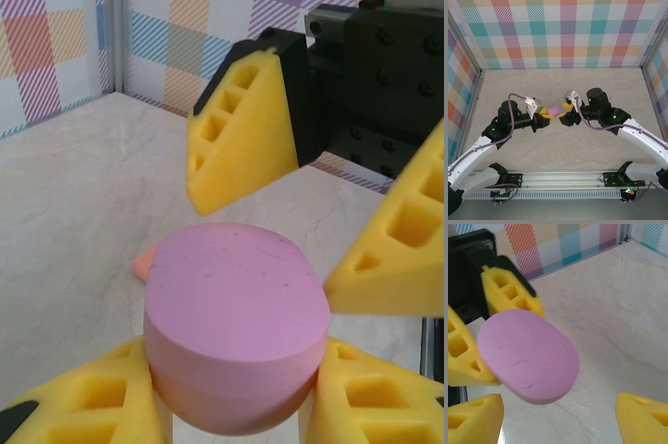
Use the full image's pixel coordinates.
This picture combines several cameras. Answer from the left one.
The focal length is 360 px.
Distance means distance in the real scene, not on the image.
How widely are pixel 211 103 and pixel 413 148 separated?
0.269 feet

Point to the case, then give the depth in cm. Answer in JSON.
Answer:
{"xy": [234, 314], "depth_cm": 6.7}

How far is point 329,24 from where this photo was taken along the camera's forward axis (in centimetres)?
14.4

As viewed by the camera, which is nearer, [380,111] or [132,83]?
[380,111]

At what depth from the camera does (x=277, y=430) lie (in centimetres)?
33.4

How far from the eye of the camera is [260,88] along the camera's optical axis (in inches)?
5.28

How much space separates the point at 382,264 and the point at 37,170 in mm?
589

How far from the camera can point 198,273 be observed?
0.254 ft

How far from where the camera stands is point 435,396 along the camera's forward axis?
0.195 ft

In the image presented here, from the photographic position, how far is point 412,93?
0.425 feet

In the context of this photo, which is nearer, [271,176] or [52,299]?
[271,176]

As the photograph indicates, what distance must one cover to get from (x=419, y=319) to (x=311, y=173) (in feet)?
1.097

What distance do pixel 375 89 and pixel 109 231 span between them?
418mm

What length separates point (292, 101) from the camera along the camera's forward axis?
150 millimetres

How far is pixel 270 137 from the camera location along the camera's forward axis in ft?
0.491

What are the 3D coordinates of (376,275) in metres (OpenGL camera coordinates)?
(0.039, -0.014, -0.090)

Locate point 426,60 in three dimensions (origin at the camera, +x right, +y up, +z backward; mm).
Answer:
(68, 54, -118)

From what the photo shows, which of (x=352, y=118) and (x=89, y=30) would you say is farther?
(x=89, y=30)
